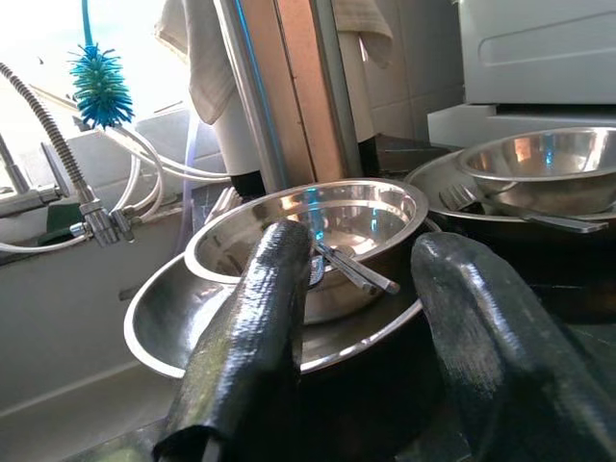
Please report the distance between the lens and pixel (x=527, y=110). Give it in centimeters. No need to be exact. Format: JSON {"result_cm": 48}
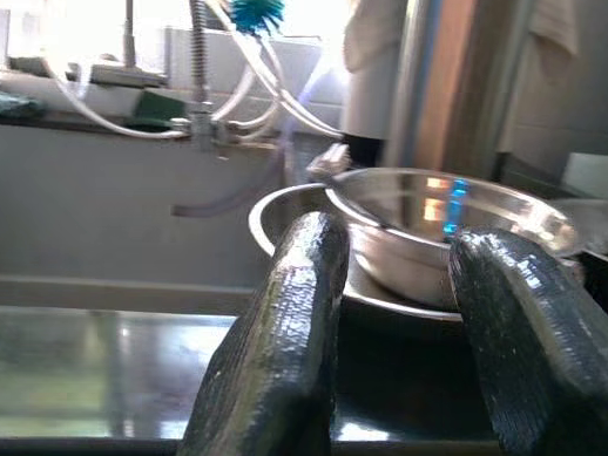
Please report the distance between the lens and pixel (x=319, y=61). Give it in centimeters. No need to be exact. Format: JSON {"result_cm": 62}
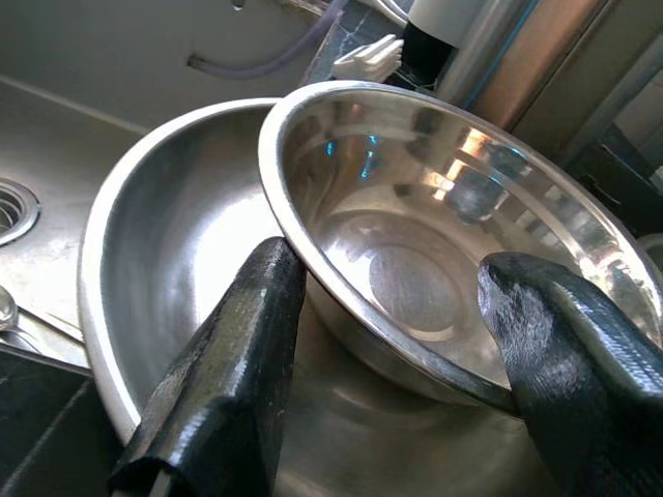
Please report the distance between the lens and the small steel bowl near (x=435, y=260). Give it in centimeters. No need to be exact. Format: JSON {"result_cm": 17}
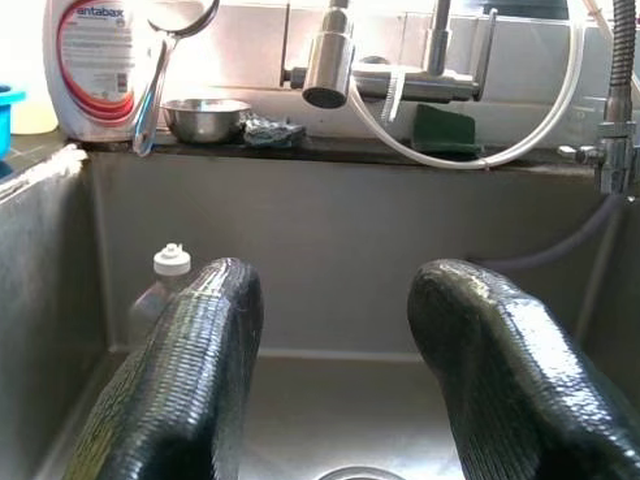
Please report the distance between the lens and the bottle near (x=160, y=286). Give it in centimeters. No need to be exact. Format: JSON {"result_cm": 42}
